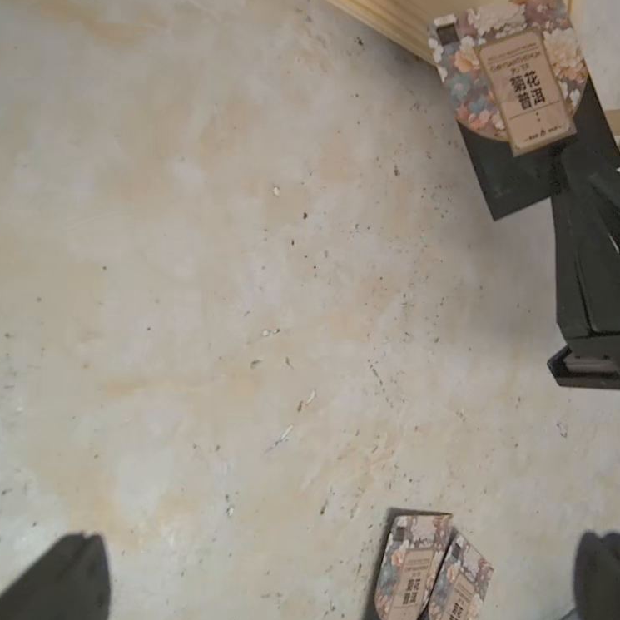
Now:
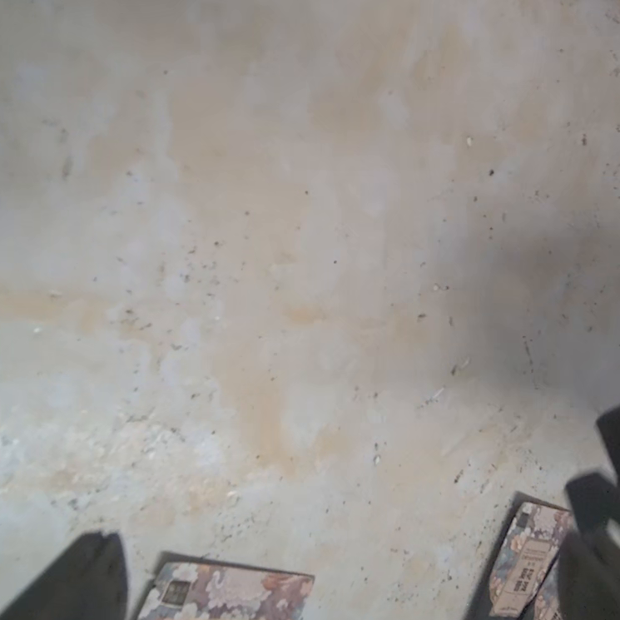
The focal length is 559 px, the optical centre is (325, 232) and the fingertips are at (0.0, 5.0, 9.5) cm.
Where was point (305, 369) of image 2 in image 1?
[133, 439]
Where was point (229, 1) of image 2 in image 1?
out of view
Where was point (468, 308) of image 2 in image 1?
[305, 345]
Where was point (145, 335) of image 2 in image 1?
out of view
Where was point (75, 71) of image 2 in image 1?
out of view
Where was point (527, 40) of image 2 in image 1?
[319, 91]
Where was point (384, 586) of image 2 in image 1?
out of view
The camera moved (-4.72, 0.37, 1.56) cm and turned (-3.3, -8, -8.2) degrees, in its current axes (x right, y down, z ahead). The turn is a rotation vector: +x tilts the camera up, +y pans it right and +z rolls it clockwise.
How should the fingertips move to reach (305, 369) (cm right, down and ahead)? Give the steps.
In image 1: (133, 439)
Lens distortion: small
Corrected for the turn = (133, 439) rotated by (3.3, 8, 8.2) degrees = (196, 374)
Parallax in x = 196 − 305 = -109 px
Pixels from centre = 196 − 325 = -129 px
Depth = (focal length × move right − pixels from centre × move ahead) ÷ parallax = (559 × (-4.72) − (-129) × 1.56) ÷ (-109) = (-2638.48 − (-201.24)) ÷ (-109) = -2437.24 ÷ (-109) = 22.4 cm
Right of the camera ≈ -0.8 cm
Down from the camera ≈ 5.1 cm
Offset = (right, down, depth) − fingertips = (-0.8, 5.1, 22.4) − (0.0, 5.0, 9.5) = (-0.8, 0.1, 12.9) cm
Between the fingers? no
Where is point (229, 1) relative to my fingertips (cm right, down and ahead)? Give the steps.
In image 1: out of view, so can't triangulate
Estimated depth ≈ 17.8 cm
Right of the camera ≈ -3.1 cm
Down from the camera ≈ -6.9 cm
Offset = (right, down, depth) − fingertips = (-3.1, -6.9, 17.8) − (0.0, 5.0, 9.5) = (-3.1, -11.9, 8.3) cm
Between the fingers? no
